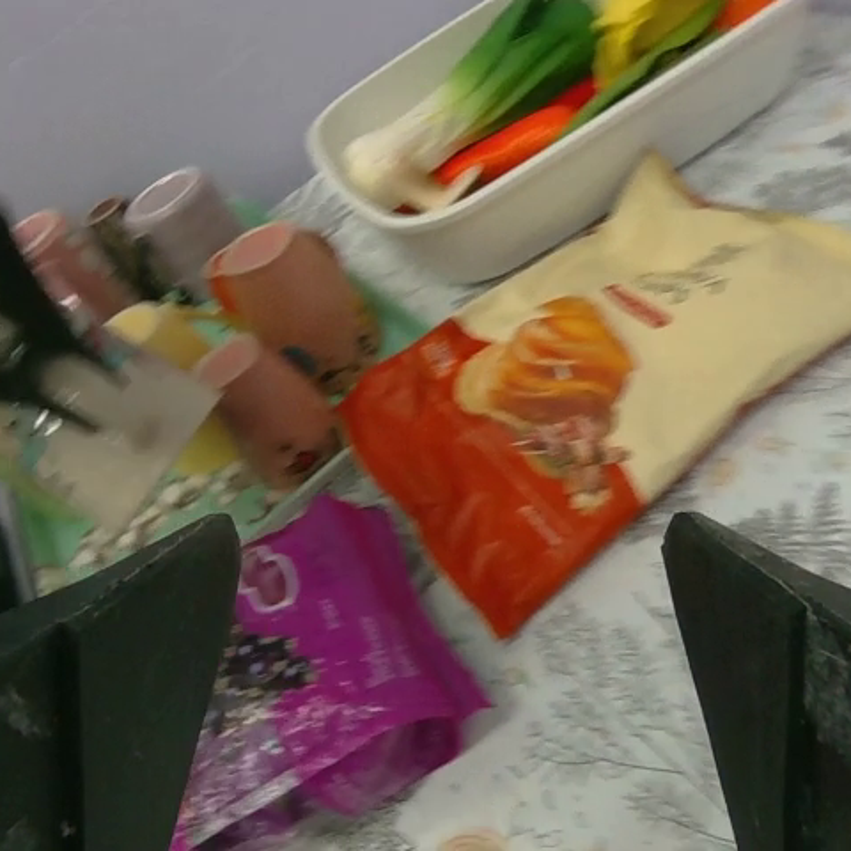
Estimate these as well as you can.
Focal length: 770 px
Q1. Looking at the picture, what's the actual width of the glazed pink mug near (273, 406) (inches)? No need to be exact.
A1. about 2 in

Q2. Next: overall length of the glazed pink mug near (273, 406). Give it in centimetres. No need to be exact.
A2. about 9 cm

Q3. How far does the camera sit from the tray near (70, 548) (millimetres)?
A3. about 540 mm

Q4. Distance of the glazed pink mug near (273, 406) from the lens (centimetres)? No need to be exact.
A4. about 45 cm

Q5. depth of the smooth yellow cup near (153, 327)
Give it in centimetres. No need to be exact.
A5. about 48 cm

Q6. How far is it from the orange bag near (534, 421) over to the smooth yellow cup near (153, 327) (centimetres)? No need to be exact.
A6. about 25 cm

